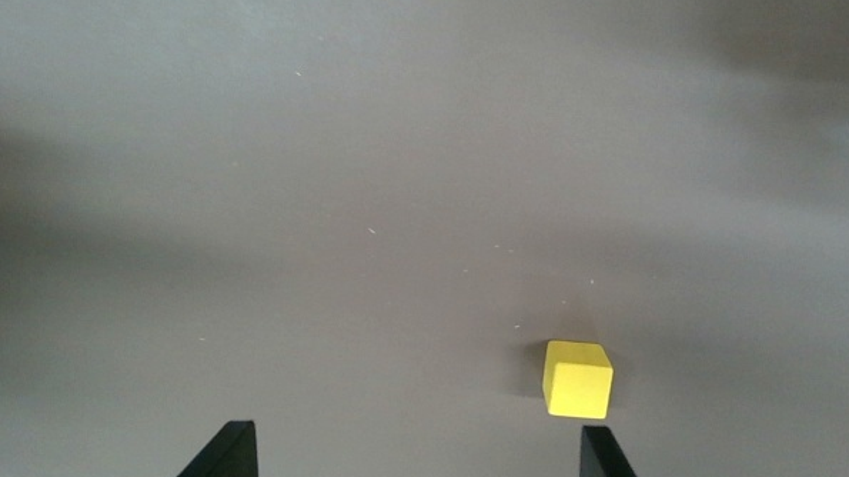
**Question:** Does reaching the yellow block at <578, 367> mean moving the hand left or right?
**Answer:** right

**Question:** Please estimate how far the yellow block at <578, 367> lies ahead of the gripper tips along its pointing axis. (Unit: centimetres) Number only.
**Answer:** 28.8

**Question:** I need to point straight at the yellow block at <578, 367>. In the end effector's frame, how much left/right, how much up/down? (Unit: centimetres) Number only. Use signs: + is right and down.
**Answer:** (11.2, 8.2)

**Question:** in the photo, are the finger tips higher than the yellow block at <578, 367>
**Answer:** no

